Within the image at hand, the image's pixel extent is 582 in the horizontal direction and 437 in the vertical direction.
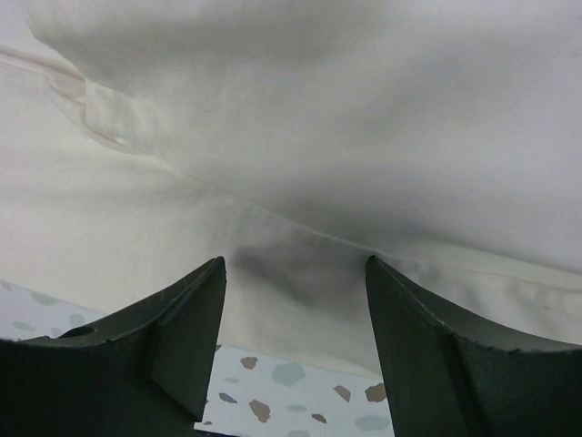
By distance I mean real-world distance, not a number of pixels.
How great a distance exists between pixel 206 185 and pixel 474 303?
4.90 inches

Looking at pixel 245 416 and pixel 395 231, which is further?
pixel 245 416

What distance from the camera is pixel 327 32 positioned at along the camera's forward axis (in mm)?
113

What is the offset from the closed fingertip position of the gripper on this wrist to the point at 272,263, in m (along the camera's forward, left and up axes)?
(0.011, 0.010, 0.000)

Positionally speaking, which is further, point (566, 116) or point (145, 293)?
point (145, 293)

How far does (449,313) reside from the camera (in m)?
0.088

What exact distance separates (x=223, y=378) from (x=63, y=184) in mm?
132

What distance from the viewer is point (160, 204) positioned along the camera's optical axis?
15.5 centimetres

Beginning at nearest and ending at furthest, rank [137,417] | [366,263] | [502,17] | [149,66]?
[137,417]
[502,17]
[149,66]
[366,263]

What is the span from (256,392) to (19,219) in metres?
0.154

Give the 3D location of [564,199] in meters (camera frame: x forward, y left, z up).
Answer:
(0.127, -0.095, 0.009)

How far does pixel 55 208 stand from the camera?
0.165 meters

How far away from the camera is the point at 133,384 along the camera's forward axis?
6.7cm

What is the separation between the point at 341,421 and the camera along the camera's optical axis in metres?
0.207

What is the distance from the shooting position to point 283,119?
0.423ft

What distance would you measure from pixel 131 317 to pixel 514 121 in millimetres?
129

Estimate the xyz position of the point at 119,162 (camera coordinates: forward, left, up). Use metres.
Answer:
(0.148, 0.074, 0.026)

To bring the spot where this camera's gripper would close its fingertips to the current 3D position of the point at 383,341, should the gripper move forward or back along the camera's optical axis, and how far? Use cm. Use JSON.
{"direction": "back", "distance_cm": 2.8}

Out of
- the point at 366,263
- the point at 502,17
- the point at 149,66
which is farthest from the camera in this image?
the point at 366,263

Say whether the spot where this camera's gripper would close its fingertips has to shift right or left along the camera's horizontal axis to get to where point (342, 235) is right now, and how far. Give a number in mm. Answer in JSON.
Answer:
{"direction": "right", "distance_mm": 20}

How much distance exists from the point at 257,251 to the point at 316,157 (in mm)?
51

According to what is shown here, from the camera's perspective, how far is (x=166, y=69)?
0.127m

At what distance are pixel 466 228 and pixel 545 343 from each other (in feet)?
0.270

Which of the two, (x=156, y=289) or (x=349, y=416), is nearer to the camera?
(x=156, y=289)

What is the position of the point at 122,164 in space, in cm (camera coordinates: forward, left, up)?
(14.8, 7.3, 2.5)

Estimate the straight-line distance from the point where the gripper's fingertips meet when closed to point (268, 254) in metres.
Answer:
0.015

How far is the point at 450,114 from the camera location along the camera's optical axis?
4.70 inches
